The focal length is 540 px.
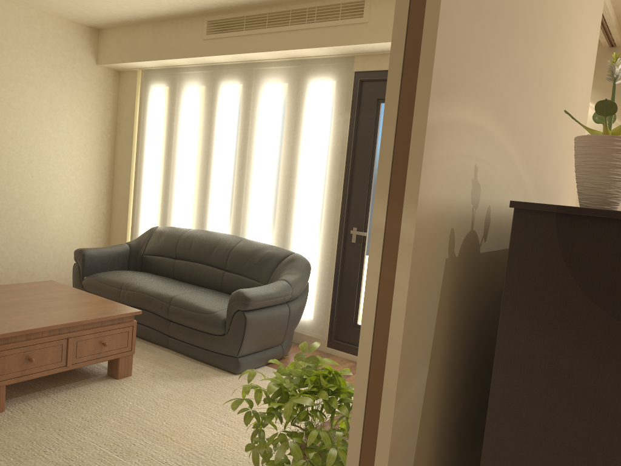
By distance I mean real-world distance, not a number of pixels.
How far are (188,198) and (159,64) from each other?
4.83ft

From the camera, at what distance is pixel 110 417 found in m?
3.18

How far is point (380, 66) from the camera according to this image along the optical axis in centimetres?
443

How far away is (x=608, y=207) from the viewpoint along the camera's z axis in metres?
1.29

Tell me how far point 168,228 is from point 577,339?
481 centimetres

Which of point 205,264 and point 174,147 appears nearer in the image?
point 205,264

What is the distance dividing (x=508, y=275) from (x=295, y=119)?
3.84 metres

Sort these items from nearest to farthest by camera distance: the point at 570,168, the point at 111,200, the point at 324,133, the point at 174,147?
1. the point at 570,168
2. the point at 324,133
3. the point at 174,147
4. the point at 111,200

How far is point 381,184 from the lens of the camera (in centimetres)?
125

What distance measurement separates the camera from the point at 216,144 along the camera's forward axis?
218 inches

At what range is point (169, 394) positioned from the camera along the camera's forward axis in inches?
141

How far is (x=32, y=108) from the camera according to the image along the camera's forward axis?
5.69 metres

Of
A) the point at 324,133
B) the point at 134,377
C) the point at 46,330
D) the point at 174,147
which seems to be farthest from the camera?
the point at 174,147

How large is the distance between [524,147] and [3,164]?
5365mm

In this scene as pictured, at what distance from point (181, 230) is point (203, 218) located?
31cm

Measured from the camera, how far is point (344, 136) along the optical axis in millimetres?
4636

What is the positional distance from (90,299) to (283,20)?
2939 mm

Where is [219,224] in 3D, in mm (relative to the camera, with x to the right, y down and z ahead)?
(-930, -84, 5519)

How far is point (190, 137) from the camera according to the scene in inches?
226

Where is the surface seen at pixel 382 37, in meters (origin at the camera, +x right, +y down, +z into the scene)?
(0.55, -1.48, 4.09)

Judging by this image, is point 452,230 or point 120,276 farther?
point 120,276

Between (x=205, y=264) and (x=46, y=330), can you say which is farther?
(x=205, y=264)

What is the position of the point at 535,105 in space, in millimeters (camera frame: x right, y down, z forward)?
(793, -450, 1897)
